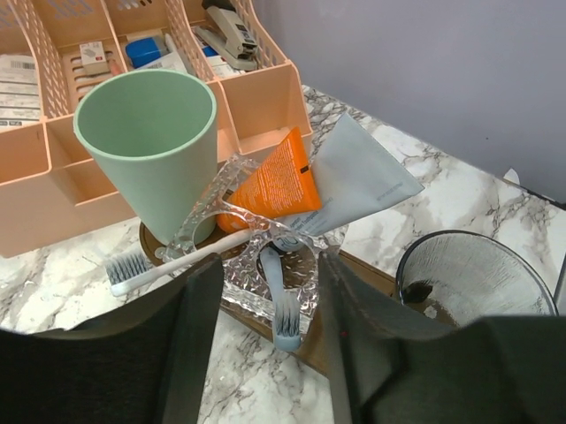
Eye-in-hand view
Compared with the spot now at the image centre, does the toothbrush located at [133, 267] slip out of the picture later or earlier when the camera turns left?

Later.

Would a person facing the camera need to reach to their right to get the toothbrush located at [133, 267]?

Yes.

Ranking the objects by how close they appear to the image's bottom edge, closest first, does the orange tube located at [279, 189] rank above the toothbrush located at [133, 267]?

No.

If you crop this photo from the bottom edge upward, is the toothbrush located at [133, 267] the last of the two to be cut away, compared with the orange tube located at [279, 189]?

No.

